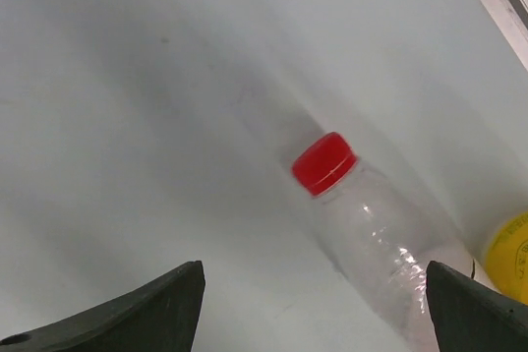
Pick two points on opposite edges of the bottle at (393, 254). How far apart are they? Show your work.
True size ≈ 7.0 cm
Edge pixels: (356, 289), (435, 216)
Size in pixels = √((435 - 356)² + (289 - 216)²) = 108 px
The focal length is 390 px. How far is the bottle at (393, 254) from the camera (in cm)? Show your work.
Distance from the camera = focal length · true size / size in pixels = 390 · 7.0 / 108 = 25.3 cm
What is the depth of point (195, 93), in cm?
21.6
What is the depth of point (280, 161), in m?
0.231
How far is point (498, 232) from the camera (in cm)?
24.9
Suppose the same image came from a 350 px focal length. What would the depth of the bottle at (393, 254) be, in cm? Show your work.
Distance from the camera = focal length · true size / size in pixels = 350 · 7.0 / 108 = 22.7 cm
